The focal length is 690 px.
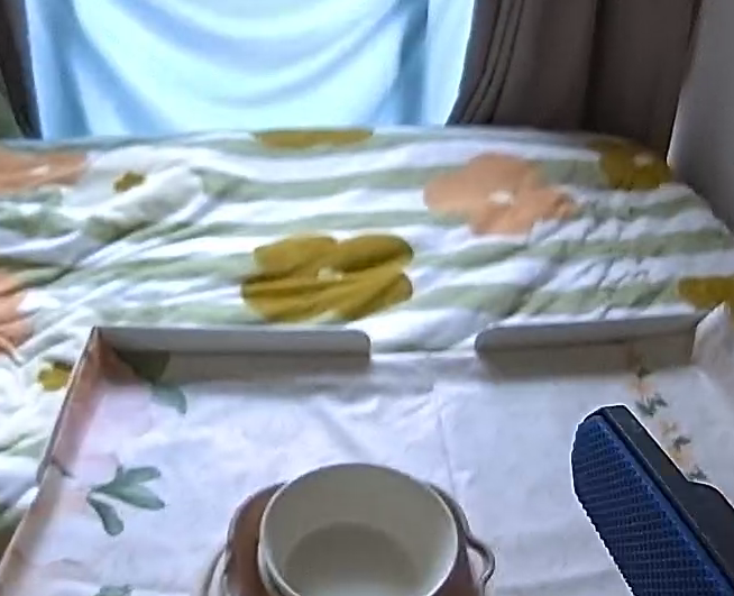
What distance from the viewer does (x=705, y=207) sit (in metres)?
1.365

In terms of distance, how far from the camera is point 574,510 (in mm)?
528

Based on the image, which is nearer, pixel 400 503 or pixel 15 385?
pixel 400 503

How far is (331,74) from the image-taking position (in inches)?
69.01

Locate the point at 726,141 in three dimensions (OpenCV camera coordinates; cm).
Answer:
(87.7, -34.6, 148.4)

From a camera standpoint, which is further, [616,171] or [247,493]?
[616,171]

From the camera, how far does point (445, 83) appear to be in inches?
69.46

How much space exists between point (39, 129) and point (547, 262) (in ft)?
4.511

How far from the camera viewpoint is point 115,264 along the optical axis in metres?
1.106

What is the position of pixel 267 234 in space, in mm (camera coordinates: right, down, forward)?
(-174, -112, 1206)

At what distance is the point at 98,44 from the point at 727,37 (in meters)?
1.593

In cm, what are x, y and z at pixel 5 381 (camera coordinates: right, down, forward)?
(-49.8, 12.7, 87.0)

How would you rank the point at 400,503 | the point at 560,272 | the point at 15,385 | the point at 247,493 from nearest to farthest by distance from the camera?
the point at 400,503, the point at 247,493, the point at 15,385, the point at 560,272

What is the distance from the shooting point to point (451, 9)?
168.1cm

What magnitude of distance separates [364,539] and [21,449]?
0.563 meters

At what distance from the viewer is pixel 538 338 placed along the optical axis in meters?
0.675

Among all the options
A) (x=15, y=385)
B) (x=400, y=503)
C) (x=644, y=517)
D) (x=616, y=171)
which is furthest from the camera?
(x=616, y=171)

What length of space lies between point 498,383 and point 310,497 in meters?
0.293

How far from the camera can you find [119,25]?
160.2 cm

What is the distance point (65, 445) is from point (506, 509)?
0.357 metres

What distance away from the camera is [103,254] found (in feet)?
3.717

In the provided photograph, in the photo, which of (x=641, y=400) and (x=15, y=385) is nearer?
(x=641, y=400)

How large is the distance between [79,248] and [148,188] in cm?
20.0
